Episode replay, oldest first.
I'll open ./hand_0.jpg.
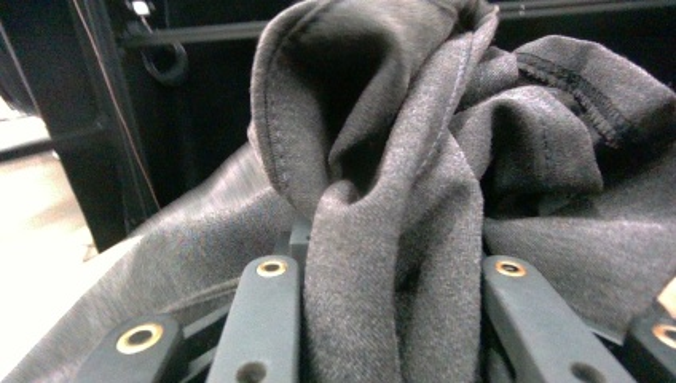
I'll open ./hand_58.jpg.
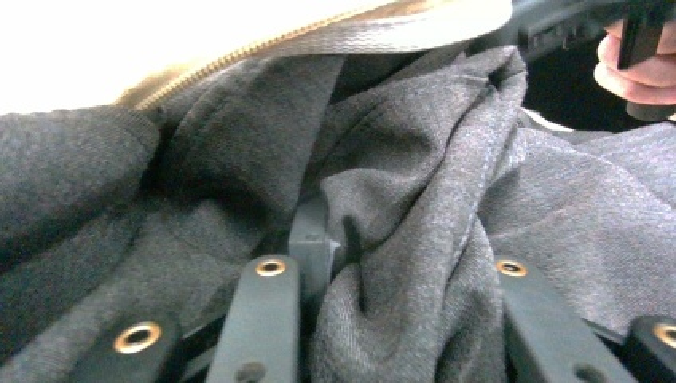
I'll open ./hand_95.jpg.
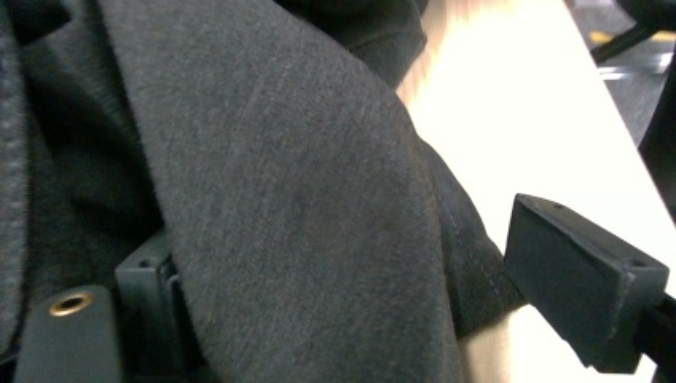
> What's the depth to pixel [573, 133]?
About 5.5 in.
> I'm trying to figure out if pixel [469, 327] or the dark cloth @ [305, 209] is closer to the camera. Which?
The dark cloth @ [305, 209], by the look of it.
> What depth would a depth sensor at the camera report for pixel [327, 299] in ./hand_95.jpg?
2.4 in or so.
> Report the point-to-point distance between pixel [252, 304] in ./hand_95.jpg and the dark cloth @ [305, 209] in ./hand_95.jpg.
I get 0.7 in.
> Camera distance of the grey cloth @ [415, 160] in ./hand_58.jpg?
I'd estimate 3.4 in.
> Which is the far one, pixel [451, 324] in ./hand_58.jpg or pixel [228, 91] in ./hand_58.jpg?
I think pixel [228, 91] in ./hand_58.jpg.
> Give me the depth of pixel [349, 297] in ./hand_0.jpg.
Approximately 2.6 in.
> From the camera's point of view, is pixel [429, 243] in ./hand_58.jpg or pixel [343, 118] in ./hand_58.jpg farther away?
pixel [343, 118] in ./hand_58.jpg
